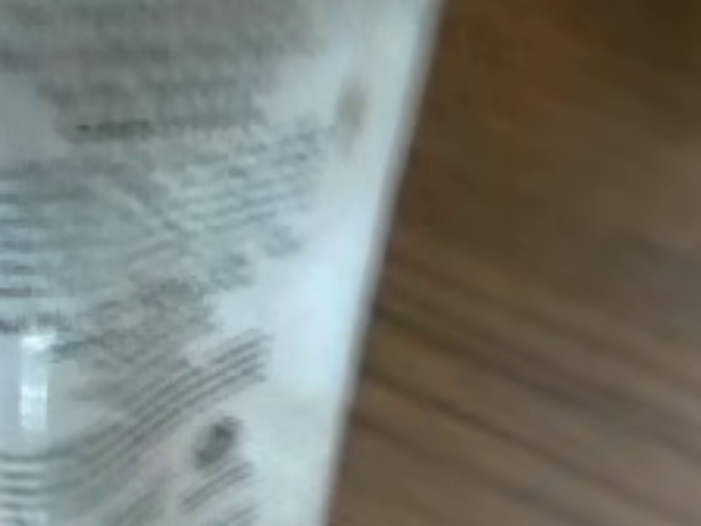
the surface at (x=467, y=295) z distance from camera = 5.5 inches.
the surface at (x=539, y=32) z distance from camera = 4.6 inches.
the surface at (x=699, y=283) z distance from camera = 5.1 inches.
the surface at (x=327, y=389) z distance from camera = 6.1 inches.
